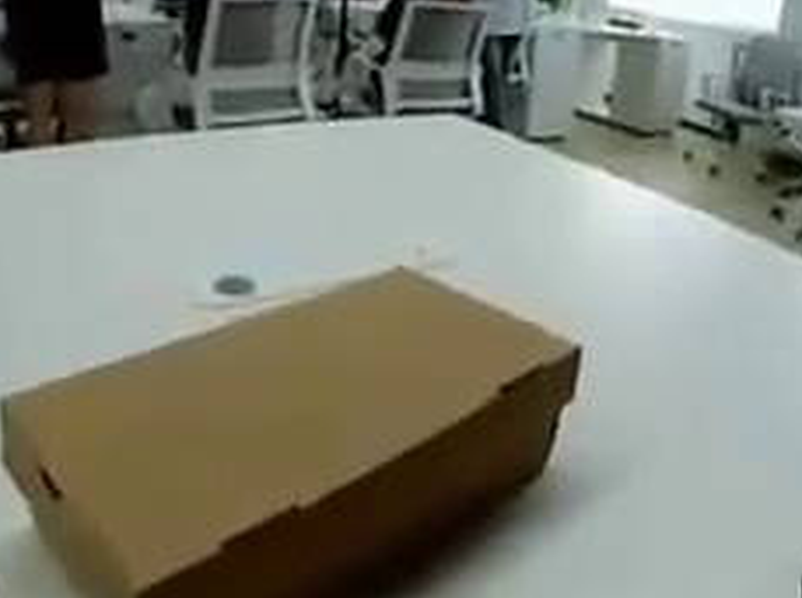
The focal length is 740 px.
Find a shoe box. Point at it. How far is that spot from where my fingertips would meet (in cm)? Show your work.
Where the fingertips would meet: at (384, 546), depth ≈ 12.4 cm
Shoe box: at (292, 456), depth ≈ 32.8 cm
Forward = object depth − fingertip depth = 32.8 − 12.4 = 20.4 cm
Right of the fingertips ≈ -4.6 cm
Down from the fingertips ≈ 3.8 cm
Distance = √(forward² + right² + down²) = √(20.4² + (-4.6)² + 3.8²) = 21.3 cm
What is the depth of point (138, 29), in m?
3.010
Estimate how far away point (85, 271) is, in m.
0.690
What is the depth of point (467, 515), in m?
0.416
